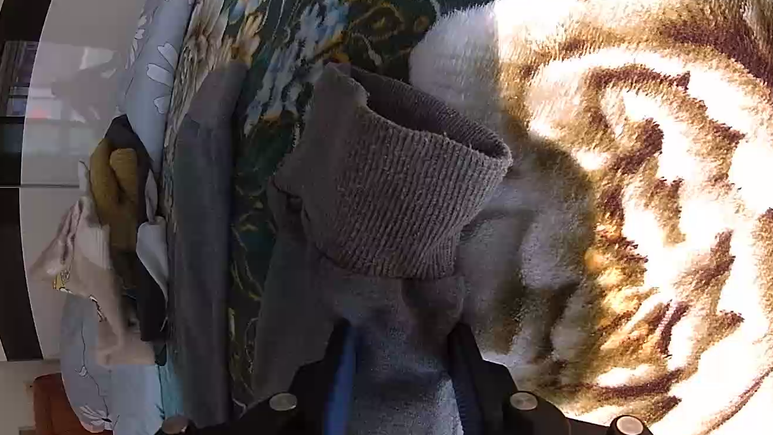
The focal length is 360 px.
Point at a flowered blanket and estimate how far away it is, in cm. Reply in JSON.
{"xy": [663, 130], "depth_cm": 8.0}
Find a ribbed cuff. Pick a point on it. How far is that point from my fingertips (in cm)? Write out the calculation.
Where the fingertips would meet: at (400, 340), depth: about 12.9 cm
Ribbed cuff: at (393, 185), depth: about 11.0 cm
Ahead = object depth - fingertip depth = 11.0 - 12.9 = -1.9 cm
Right of the fingertips: about -0.2 cm
Down from the fingertips: about -5.4 cm
Total distance = sqrt(ahead^2 + right^2 + down^2) = sqrt((-1.9)^2 + (-0.2)^2 + (-5.4)^2) = 5.7 cm
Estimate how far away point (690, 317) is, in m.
0.08
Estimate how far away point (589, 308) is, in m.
0.10
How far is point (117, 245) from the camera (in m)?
0.41
